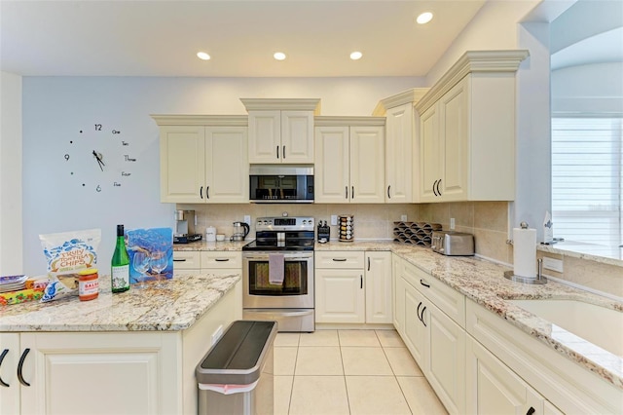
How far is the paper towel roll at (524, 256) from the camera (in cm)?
146.8
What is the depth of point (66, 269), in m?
1.124
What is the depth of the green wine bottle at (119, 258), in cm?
119.1
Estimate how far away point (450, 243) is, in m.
2.164
